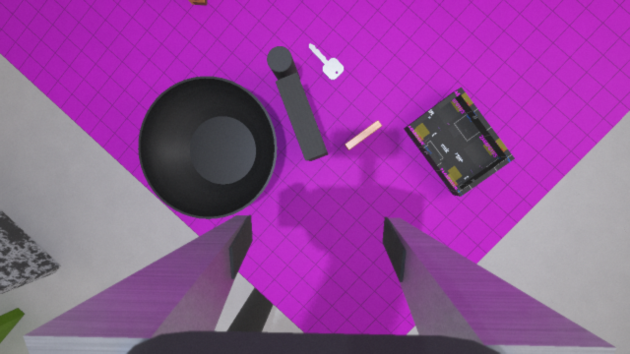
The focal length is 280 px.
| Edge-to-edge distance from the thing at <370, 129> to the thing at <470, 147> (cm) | 2.8 |
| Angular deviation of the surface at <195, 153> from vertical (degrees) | 89 |
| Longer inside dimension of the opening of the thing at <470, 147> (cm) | 9.3 |
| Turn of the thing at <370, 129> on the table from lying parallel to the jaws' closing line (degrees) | 37 |
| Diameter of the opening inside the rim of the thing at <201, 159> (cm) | 15.6 |
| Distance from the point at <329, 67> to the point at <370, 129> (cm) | 9.5 |
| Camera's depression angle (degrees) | 85 |
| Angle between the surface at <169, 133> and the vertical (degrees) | 41 |
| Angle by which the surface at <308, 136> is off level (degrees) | 0 |
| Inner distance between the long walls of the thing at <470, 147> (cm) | 6.4 |
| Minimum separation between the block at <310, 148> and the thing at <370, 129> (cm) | 2.3 |
